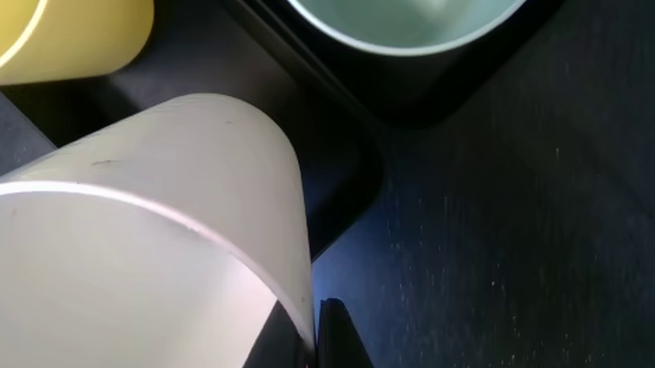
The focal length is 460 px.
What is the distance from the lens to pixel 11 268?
110 millimetres

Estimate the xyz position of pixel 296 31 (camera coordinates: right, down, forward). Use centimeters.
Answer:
(-1.5, -7.0, 20.6)

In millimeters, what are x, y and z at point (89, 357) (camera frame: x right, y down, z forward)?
(-62, 45, 118)

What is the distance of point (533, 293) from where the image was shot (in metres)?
0.233

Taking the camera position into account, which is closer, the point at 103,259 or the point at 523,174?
the point at 103,259

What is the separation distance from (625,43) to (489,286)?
132mm

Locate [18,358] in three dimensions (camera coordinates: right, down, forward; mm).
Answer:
(-73, 41, 105)

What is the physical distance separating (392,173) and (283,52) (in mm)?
77

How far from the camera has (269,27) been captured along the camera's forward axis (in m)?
0.206

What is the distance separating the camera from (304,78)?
0.210m

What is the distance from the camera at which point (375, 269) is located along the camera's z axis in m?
0.229

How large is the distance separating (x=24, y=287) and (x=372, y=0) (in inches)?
6.43

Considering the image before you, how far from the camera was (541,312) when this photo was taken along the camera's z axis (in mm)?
235

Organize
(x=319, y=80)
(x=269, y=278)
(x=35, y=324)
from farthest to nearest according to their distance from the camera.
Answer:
(x=319, y=80), (x=35, y=324), (x=269, y=278)

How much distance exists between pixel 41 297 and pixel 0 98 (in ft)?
0.481

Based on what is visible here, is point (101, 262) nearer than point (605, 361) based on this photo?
Yes

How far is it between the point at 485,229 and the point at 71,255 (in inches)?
7.09

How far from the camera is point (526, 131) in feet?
0.722

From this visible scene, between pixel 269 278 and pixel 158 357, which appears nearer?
pixel 269 278

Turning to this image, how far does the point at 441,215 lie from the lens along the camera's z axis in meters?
0.225

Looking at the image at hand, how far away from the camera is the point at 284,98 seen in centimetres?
21.2

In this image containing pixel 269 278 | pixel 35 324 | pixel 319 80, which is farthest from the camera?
pixel 319 80

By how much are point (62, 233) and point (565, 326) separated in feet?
0.758
